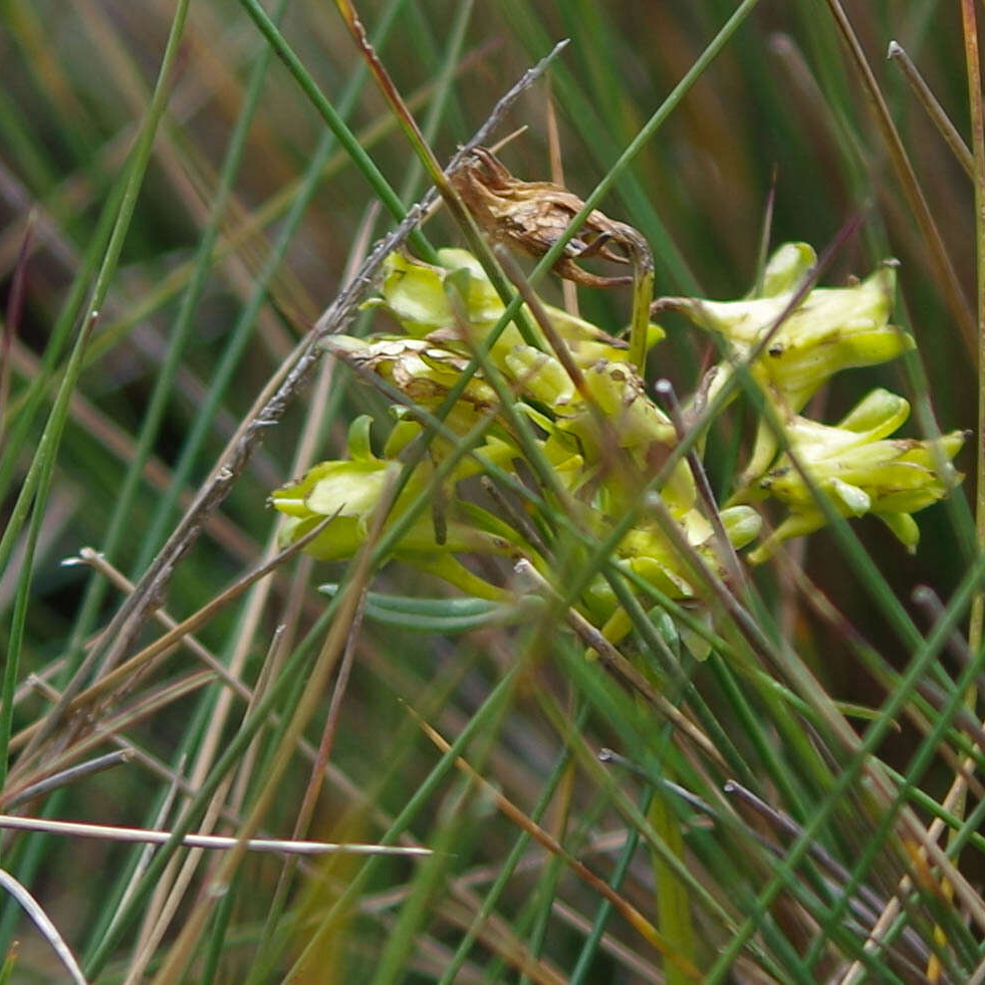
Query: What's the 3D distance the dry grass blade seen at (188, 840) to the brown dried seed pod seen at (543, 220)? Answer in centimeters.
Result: 5.1cm
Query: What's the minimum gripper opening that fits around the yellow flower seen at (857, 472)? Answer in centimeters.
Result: 1.0cm
